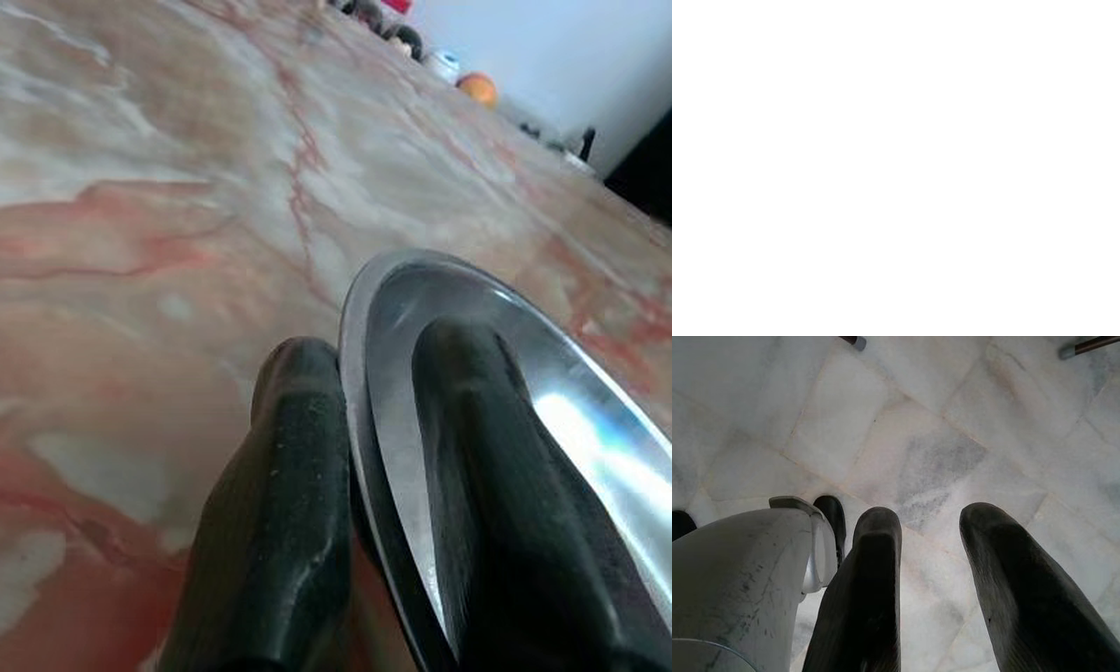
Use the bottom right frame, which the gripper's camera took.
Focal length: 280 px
i need the depth for the surface at (931,477)
Use meters. Use a full sentence.
The distance from the camera to the surface at (931,477) comes out to 0.645 m.

So how far away from us is the pale tiled floor at pixel (904,441) in this picture? Use meters. Use a full sentence.
Along the camera's viewing axis, the pale tiled floor at pixel (904,441) is 0.633 m out.

Distance from the pale tiled floor at pixel (904,441) to the surface at (879,400)? Use meters. Use a full sentence.
Going straight from the surface at (879,400) to the pale tiled floor at pixel (904,441) covers 0.105 m.

Work out how far the surface at (882,414) is from the camera's viewpoint. Use meters. Use a full sentence.
The distance between the lens and the surface at (882,414) is 0.624 m.

What's the depth of the surface at (787,453) in this frame? Use meters. Use a full sentence.
From where the picture was taken, the surface at (787,453) is about 0.611 m away.

If I drew a straight line from the surface at (1031,419) to the surface at (931,477), how long would it be? Use meters. Use a full sentence.
In the real scene, the surface at (1031,419) and the surface at (931,477) are separated by 0.275 m, point to point.

Estimate, in the real 3D scene, the distance from the surface at (884,374) to the surface at (674,457). Use meters. Use a full sentence.
The distance separating the surface at (884,374) and the surface at (674,457) is roughly 0.476 m.

